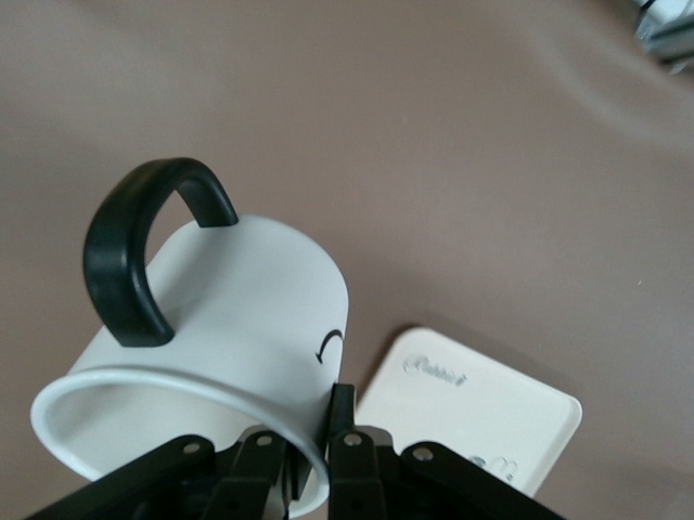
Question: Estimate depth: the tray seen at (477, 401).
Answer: It's roughly 21.5 inches from the lens.

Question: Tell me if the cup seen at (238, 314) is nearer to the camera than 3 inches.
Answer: nope

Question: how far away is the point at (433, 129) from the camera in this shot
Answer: Estimated at 18.0 inches.

